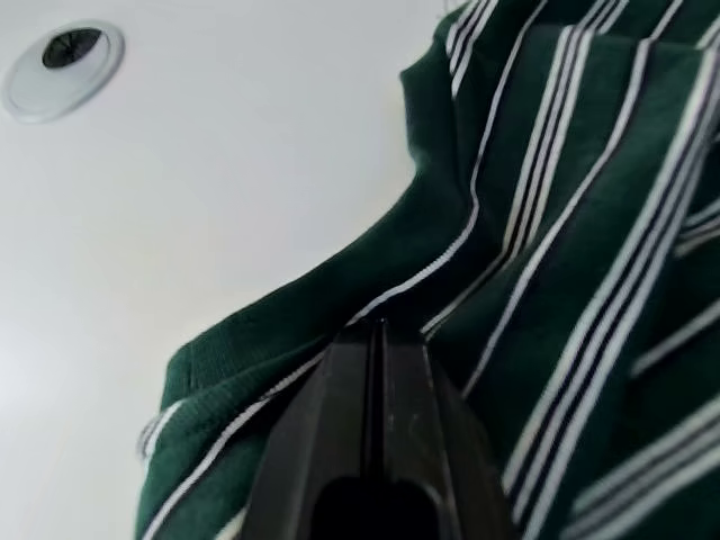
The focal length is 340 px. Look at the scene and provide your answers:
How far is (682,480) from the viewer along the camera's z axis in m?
0.086

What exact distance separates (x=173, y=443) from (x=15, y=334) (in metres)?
0.091

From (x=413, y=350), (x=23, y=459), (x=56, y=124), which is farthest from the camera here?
(x=56, y=124)

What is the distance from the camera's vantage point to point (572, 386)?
0.298 feet

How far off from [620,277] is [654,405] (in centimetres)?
3.6

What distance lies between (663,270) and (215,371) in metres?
0.131

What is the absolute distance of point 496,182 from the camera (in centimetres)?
11.7

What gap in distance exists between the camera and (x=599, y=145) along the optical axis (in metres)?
0.111

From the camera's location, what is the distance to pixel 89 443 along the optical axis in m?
0.108

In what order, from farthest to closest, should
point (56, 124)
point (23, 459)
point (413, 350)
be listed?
point (56, 124) > point (23, 459) > point (413, 350)

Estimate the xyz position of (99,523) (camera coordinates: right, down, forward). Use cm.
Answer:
(-8.0, 6.9, 10.0)

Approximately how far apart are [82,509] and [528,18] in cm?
22.9

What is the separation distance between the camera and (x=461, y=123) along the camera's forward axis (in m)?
0.122

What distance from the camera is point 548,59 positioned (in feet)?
0.406

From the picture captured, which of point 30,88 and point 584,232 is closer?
point 584,232

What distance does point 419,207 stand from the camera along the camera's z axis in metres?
0.108

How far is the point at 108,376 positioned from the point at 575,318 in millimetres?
148

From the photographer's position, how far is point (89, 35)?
0.171 m

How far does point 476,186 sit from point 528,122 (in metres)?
0.031

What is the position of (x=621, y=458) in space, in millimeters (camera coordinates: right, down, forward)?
(67, 43, 89)

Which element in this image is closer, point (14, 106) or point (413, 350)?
point (413, 350)

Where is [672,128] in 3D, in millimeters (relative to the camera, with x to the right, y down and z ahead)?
(95, -51, 105)

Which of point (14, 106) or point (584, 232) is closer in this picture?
point (584, 232)
